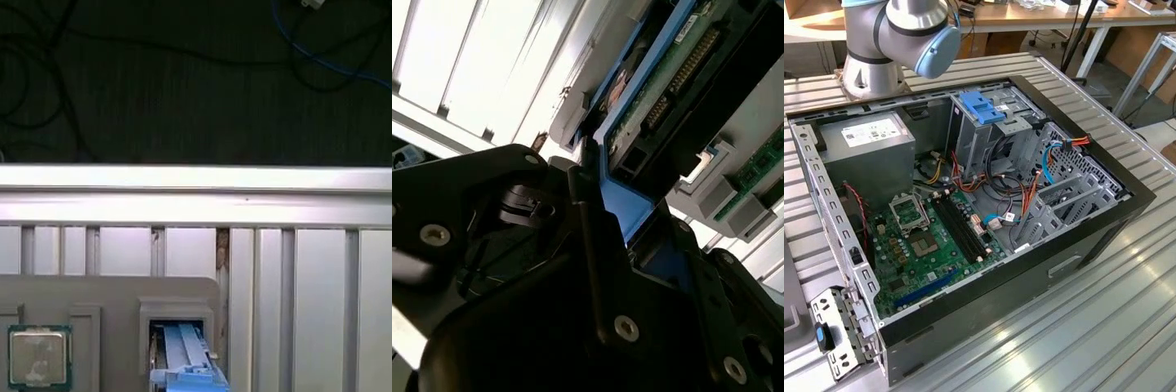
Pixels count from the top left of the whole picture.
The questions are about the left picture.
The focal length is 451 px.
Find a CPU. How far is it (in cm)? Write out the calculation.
Position in the image: (39, 357)
Endpoints: (39, 325), (39, 389)
Apparent span = 389 - 325 = 64 px
True span: about 3.7 cm
Distance from the camera = focal length * true span / apparent span = 451 * 3.7 / 64 = 26.1 cm
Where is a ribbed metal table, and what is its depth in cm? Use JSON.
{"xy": [367, 334], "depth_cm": 27.9}
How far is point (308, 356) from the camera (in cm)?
27.9
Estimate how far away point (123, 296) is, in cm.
26.9
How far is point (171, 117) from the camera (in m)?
1.10
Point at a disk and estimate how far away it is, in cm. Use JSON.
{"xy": [184, 350], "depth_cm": 18.4}
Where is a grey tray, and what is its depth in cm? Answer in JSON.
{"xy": [106, 299], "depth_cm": 26.8}
